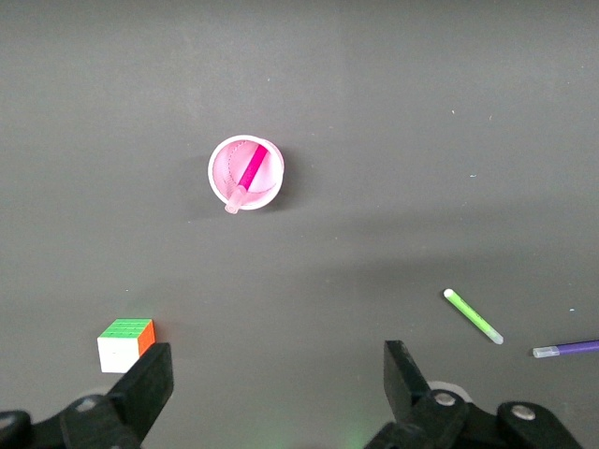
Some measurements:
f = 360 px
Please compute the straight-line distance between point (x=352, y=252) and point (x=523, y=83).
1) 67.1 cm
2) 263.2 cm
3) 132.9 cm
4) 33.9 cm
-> 4)
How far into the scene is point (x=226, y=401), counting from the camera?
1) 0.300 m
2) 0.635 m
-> 2)
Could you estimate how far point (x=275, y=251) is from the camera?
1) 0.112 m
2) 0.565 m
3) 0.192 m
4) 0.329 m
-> 2)
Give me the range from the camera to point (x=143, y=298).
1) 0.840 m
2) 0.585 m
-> 2)
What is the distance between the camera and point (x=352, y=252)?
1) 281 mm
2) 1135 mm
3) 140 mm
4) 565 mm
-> 4)
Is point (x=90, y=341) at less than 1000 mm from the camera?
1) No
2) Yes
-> 2)
